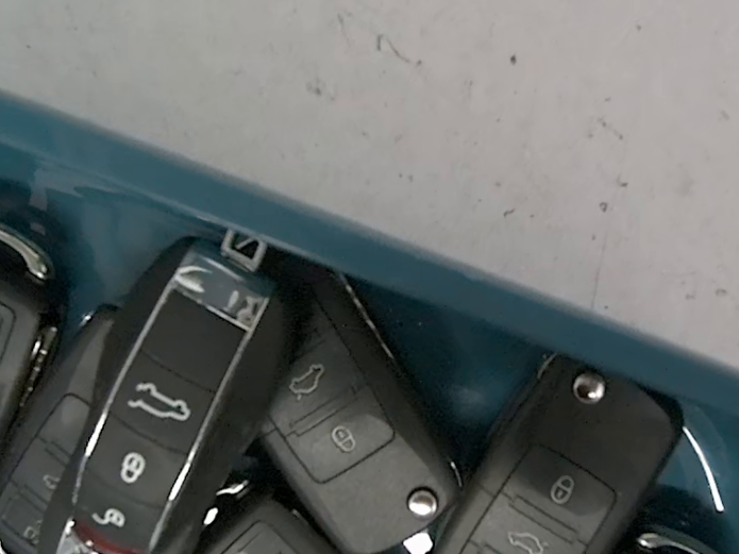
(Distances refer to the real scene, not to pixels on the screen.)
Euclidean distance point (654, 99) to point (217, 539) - 127 mm
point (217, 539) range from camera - 154 mm
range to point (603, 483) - 137 mm
